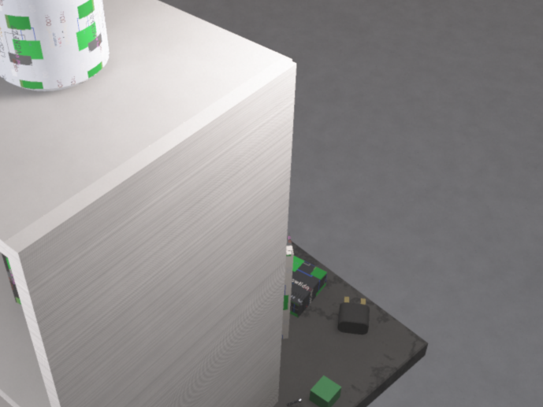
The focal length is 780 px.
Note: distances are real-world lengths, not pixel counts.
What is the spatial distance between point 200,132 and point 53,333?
174 millimetres

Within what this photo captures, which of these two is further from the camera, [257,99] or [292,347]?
[292,347]

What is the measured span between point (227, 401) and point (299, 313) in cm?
24.1

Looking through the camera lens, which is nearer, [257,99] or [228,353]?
[257,99]

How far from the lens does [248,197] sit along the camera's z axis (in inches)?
26.26

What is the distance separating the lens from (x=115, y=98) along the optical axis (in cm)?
59.0

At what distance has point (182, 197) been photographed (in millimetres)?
585

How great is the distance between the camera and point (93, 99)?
588mm

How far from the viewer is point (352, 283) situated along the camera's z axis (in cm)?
218.7

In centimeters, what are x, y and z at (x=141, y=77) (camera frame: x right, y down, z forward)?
(-10.2, -9.9, 61.2)

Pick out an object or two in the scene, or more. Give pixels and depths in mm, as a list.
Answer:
- plug (354, 317): 1021 mm
- block (325, 393): 940 mm

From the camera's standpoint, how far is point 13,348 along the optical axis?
70.0 centimetres

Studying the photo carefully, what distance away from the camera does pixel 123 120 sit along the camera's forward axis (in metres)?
0.569

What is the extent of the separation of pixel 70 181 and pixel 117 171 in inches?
1.23

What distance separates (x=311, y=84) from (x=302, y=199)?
64.0 cm

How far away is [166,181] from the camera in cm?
55.9

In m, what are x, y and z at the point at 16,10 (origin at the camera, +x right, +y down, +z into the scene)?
(-0.178, -0.135, 0.543)

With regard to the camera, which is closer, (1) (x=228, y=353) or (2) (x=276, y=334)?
(1) (x=228, y=353)
